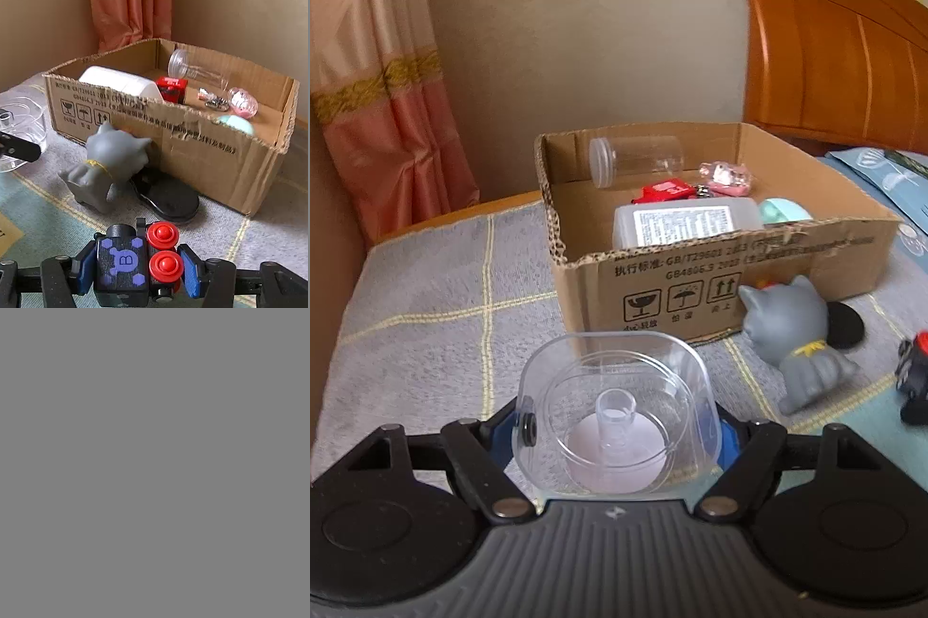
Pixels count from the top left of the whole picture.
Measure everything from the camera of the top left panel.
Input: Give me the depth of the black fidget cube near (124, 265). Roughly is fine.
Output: 11 cm
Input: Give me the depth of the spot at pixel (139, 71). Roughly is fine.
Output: 41 cm
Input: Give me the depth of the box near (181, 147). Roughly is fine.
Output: 21 cm
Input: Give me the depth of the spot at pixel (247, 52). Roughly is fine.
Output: 82 cm
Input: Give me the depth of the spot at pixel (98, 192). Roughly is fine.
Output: 19 cm
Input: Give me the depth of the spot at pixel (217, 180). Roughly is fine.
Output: 20 cm
